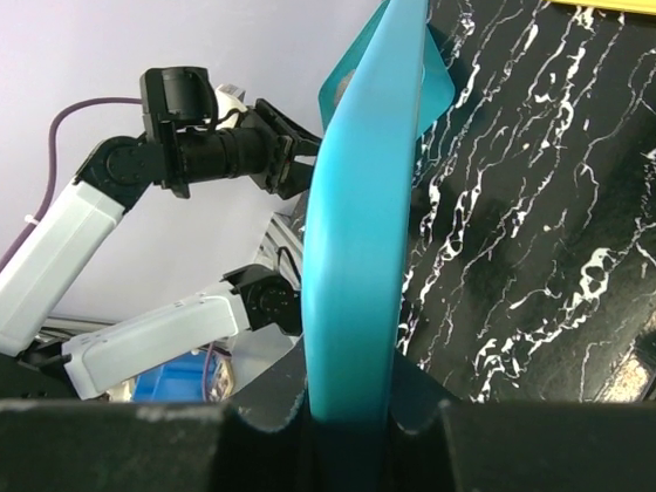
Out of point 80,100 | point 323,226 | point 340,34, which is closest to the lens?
point 323,226

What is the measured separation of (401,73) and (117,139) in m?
0.44

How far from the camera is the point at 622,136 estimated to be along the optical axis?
0.36 metres

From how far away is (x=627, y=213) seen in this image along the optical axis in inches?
13.53

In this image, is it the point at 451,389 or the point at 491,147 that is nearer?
the point at 451,389

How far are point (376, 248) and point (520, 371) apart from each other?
0.38 m

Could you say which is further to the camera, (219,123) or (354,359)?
(219,123)

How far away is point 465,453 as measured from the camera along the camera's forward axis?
31 millimetres

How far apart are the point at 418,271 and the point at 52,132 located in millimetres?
575

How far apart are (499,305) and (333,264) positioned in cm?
39.8

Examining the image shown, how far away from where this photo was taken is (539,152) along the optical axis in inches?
16.73

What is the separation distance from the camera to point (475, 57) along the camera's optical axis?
52.8 cm

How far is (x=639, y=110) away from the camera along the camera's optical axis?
0.35m

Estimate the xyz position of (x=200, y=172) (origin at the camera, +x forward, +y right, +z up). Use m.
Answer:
(0.508, -0.138, 0.079)

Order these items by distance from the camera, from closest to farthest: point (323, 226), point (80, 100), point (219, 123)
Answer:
point (323, 226), point (219, 123), point (80, 100)

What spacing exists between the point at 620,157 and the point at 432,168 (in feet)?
0.71

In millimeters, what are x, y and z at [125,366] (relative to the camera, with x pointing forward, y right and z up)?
(504, -220, -131)

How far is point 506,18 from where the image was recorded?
0.50 meters

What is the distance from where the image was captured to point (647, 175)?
1.109 ft

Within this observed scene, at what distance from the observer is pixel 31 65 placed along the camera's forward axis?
2.177 feet

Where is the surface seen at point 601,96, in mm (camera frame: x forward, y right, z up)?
(385, 235, 129)

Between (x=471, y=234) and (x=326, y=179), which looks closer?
(x=326, y=179)

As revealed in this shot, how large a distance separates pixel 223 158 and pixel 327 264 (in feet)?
1.57
